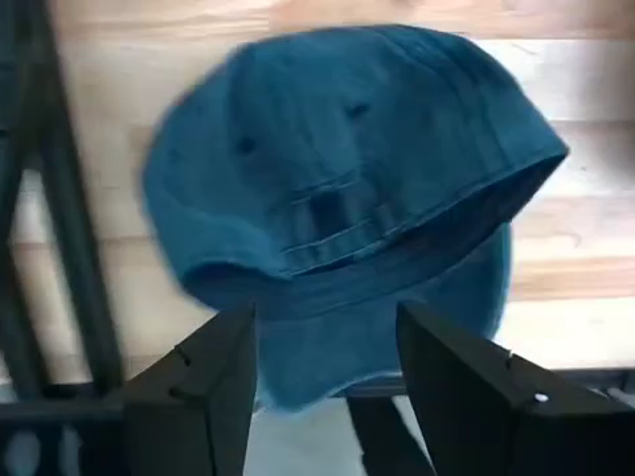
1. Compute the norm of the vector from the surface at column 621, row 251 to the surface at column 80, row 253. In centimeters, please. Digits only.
37.8
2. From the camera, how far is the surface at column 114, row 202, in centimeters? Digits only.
26.1
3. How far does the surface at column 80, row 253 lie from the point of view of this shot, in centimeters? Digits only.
26.1
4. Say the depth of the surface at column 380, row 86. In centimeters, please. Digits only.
22.8
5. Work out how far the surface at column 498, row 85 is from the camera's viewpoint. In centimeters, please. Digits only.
21.3
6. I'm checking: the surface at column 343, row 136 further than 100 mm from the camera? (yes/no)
yes
